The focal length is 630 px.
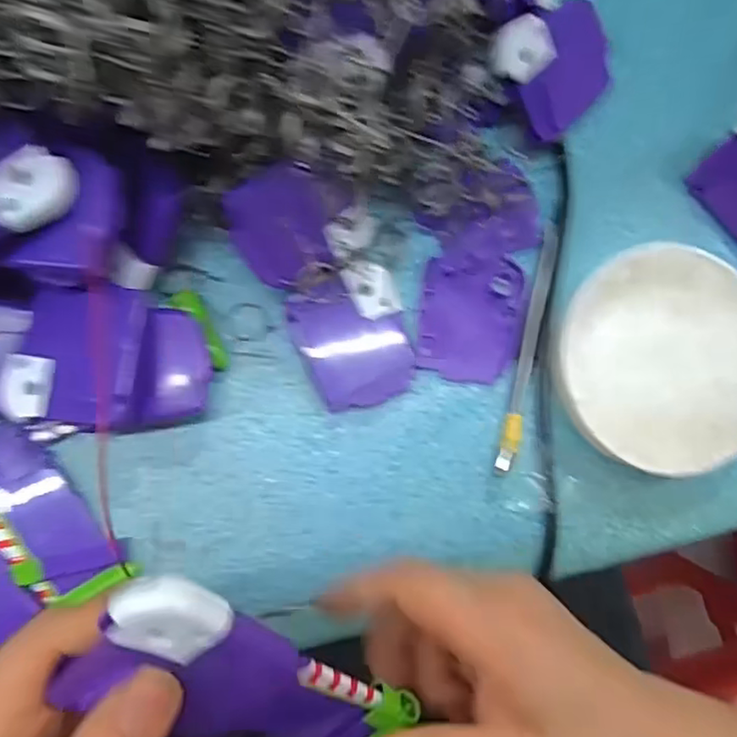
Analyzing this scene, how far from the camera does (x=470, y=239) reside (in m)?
0.307

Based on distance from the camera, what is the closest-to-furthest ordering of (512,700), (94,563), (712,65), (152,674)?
(152,674) → (512,700) → (94,563) → (712,65)

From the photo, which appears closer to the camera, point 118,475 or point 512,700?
point 512,700

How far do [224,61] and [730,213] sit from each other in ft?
0.822

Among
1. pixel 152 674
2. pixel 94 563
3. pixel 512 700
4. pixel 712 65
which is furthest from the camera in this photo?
pixel 712 65

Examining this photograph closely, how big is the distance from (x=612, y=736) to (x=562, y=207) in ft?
0.768

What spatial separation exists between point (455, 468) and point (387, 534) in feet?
0.149

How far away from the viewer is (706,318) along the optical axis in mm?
295

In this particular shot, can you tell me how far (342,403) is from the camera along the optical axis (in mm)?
292

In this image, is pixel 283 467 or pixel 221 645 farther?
pixel 283 467

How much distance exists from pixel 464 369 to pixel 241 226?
12.0 centimetres

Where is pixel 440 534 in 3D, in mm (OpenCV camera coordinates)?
(36, 80, 295)

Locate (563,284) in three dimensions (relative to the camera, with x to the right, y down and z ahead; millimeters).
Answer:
(97, -41, 303)

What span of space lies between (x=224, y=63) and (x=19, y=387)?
148 mm

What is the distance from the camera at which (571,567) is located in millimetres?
296

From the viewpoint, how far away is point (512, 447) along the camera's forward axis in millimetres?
285

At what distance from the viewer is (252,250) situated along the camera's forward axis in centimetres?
27.4

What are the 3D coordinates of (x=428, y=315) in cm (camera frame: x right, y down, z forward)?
(3.0, -2.5, 30.5)

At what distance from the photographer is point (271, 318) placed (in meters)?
0.304

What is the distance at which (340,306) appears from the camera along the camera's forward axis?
0.293 metres

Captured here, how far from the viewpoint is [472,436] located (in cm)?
29.9

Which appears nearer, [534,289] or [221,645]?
[221,645]

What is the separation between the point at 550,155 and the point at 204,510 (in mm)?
242
